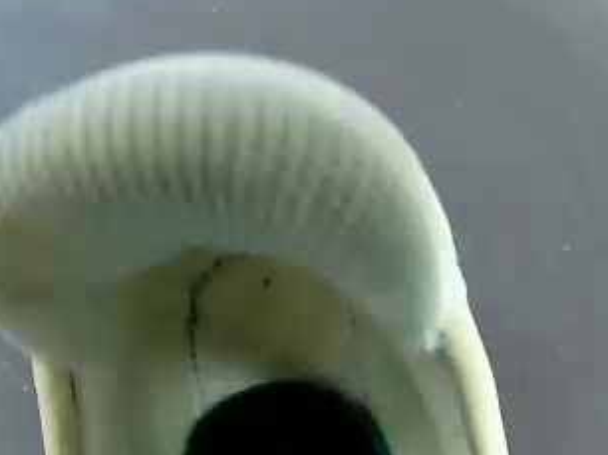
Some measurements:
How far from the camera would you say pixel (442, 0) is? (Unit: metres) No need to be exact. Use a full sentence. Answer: Seen from the camera, pixel (442, 0) lies at a depth of 0.18 m.
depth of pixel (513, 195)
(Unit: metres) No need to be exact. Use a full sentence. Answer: In camera coordinates, pixel (513, 195) has a depth of 0.15 m.
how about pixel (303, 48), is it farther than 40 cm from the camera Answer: No
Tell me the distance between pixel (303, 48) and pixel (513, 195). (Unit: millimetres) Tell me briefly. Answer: Straight-line distance, pixel (303, 48) to pixel (513, 195): 104 mm.
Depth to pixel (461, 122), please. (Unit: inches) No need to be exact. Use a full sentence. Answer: In this image, the depth of pixel (461, 122) is roughly 6 in.
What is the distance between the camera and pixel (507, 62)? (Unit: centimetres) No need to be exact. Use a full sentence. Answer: The estimated depth of pixel (507, 62) from the camera is 17 cm.
